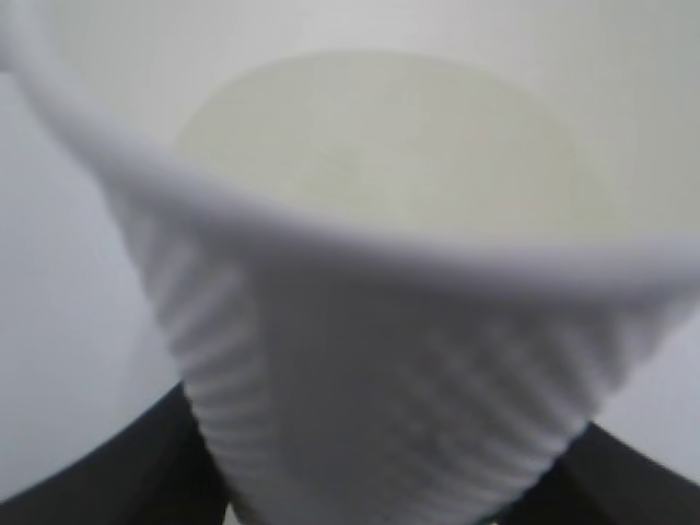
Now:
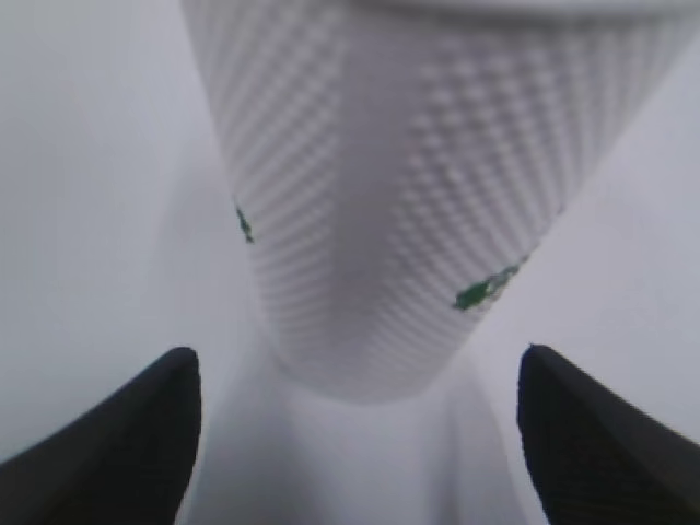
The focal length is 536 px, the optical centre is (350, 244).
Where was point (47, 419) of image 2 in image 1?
out of view
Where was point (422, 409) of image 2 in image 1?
out of view
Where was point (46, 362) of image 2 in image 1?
out of view
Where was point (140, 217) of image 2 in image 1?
[103, 373]
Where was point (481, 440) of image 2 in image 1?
out of view
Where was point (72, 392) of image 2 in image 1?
out of view
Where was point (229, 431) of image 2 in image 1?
out of view
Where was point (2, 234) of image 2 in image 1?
out of view
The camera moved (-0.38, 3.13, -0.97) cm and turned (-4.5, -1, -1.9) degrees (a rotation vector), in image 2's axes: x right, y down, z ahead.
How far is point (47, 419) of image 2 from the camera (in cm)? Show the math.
Match in image 1: out of view, so can't triangulate
Depth by eye ≈ 12.5 cm
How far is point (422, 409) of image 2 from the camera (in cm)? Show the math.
Match in image 1: out of view, so can't triangulate
Depth by eye ≈ 13.5 cm
